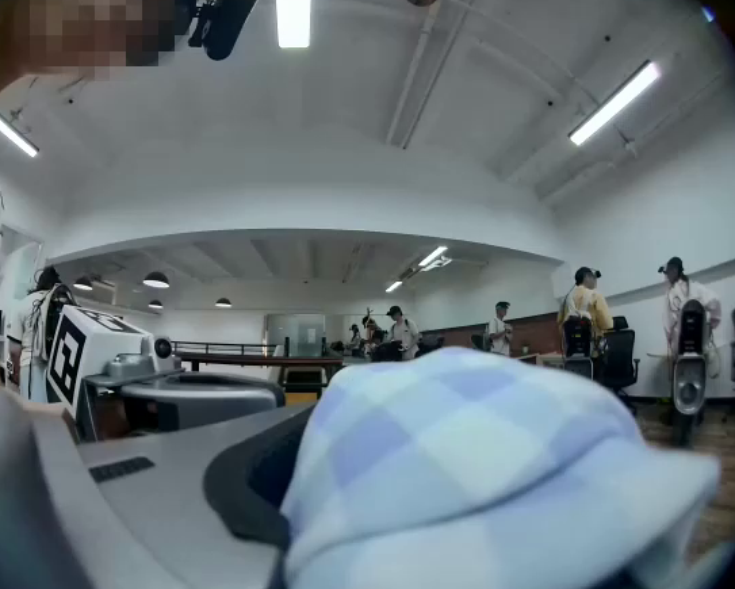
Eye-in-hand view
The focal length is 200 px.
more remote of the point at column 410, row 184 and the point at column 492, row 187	the point at column 492, row 187
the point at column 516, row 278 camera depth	11.8 ft
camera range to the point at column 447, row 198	6.9 ft
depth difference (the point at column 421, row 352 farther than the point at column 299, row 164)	1.9 ft
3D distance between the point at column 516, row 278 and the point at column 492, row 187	6.8 ft
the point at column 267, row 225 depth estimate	5.3 ft
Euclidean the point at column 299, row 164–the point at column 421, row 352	8.1 ft
